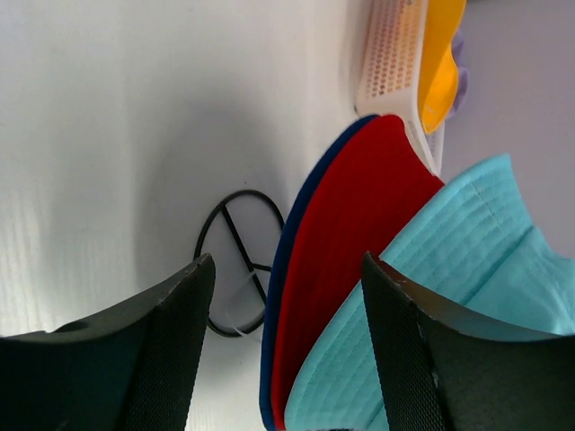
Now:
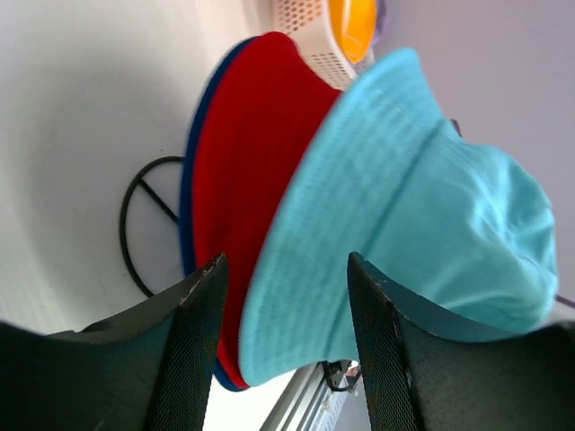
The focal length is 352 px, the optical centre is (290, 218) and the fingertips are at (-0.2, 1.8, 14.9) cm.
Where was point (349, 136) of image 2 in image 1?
[438, 228]
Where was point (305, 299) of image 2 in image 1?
[361, 367]
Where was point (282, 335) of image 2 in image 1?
[332, 394]
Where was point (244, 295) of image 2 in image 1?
[310, 349]
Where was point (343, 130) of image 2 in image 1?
[434, 222]
